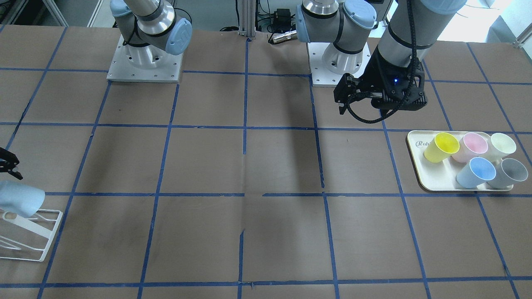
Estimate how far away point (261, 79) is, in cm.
108.4
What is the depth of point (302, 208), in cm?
84.1
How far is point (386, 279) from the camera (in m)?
0.753
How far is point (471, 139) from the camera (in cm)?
91.7
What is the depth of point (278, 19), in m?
2.243
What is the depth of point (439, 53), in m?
1.208
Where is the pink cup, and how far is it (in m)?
(472, 144), 0.922 m
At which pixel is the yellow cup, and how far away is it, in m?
(444, 144), 0.922 m
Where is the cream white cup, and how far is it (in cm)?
(499, 145), 92.2 cm
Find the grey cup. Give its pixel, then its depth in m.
(508, 171), 0.876 m
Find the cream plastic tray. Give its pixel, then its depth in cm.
(439, 176), 91.0 cm
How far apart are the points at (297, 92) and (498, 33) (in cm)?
249.0
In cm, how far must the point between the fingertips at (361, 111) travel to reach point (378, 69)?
14.9
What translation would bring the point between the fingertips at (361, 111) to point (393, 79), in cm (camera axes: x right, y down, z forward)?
0.3, -3.2, -15.0
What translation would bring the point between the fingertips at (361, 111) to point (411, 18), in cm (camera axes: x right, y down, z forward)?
-0.8, -9.6, -23.4
